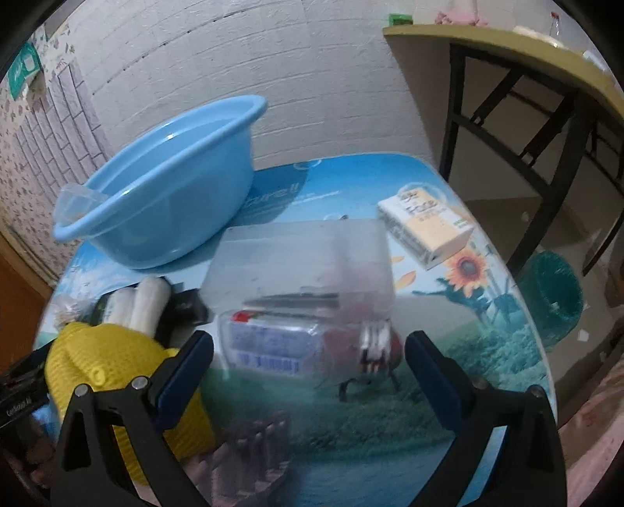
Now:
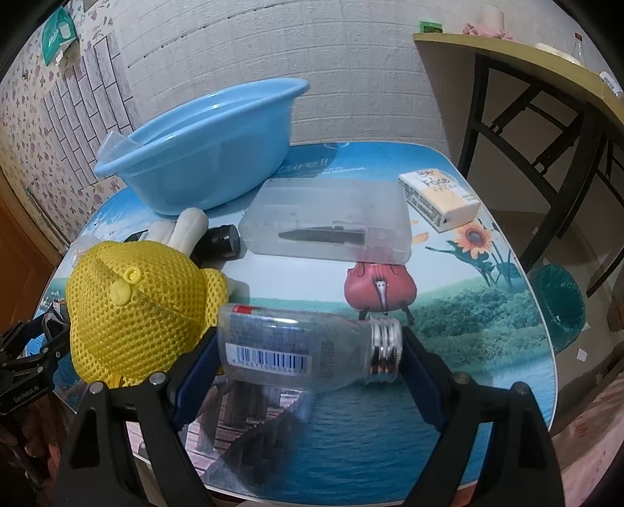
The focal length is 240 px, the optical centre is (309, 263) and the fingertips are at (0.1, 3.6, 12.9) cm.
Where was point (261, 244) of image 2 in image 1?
[226, 312]
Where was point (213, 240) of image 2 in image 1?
[176, 308]
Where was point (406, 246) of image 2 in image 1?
[390, 304]
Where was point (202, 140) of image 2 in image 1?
[155, 192]
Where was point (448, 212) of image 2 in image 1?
[437, 248]
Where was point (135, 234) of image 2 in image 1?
[105, 296]
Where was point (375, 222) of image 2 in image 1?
[350, 282]
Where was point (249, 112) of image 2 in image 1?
[200, 153]
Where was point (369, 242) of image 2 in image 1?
[345, 305]
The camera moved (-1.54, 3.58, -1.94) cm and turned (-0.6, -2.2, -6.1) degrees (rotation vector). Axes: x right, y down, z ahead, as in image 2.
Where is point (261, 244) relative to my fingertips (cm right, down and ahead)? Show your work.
Match in image 1: (226, 312)
Lens distortion: small
Without the rotation = (226, 312) rotated by (0.6, 2.2, 6.1) degrees = (232, 300)
Shift in y = 300 − 244 = 56 px
Pixels from centre = 300 − 263 = 37 px
Depth = (focal length × move down − pixels from centre × move ahead) ÷ shift = (240 × 3.58 − 37 × (-1.94)) ÷ 56 = (859.2 − (-71.78)) ÷ 56 = 930.98 ÷ 56 = 16.6 cm
Right of the camera = (x − centre x) × depth ÷ focal length = (261 − 309) × 16.6 ÷ 240 = -3.3 cm
Down from the camera = (y − centre y) × depth ÷ focal length = (244 − 263) × 16.6 ÷ 240 = -1.3 cm
From the fingertips = (right, down, depth) − fingertips = (-3.3, -1.3, 16.6) − (0.1, 3.6, 12.9) = (-3.4, -4.9, 3.7) cm
Is that point where the fingertips would close? no
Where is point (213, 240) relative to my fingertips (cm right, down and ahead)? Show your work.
Match in image 1: (176, 308)
Lens distortion: too large to triangulate
Depth ≈ 16.1 cm
Right of the camera ≈ -6.9 cm
Down from the camera ≈ -1.6 cm
From the fingertips = (right, down, depth) − fingertips = (-6.9, -1.6, 16.1) − (0.1, 3.6, 12.9) = (-7.0, -5.2, 3.2) cm
Is that point where the fingertips would close? no
